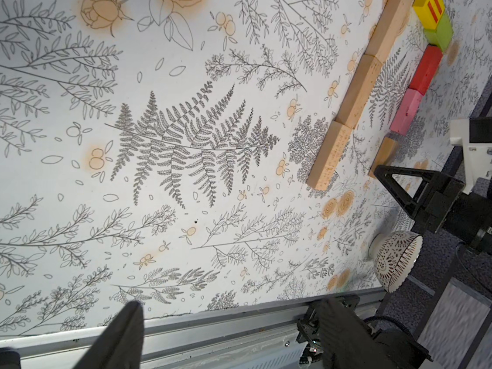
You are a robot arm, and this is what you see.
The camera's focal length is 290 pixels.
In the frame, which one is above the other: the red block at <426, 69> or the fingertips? The red block at <426, 69>.
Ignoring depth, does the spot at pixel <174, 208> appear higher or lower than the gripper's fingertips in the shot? Higher.
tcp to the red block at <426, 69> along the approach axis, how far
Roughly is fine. Approximately 35 centimeters.
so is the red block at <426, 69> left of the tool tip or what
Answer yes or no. No.
